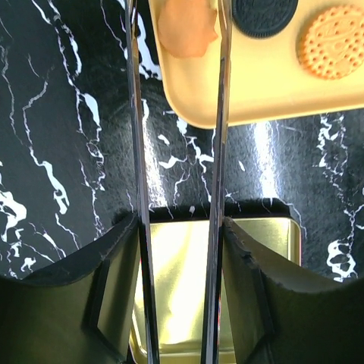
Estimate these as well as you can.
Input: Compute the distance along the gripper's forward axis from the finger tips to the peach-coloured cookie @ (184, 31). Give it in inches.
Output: About 5.1 in.
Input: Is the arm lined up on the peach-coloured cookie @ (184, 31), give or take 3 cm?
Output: no
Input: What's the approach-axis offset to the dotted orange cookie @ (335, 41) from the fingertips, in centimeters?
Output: 12.4 cm along the approach axis.
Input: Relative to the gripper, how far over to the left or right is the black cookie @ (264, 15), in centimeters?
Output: From here, 5.5 cm to the right.
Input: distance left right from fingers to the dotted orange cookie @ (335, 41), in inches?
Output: For the dotted orange cookie @ (335, 41): 4.1 in to the right.
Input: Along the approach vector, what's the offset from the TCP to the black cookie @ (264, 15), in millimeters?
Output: About 135 mm along the axis.
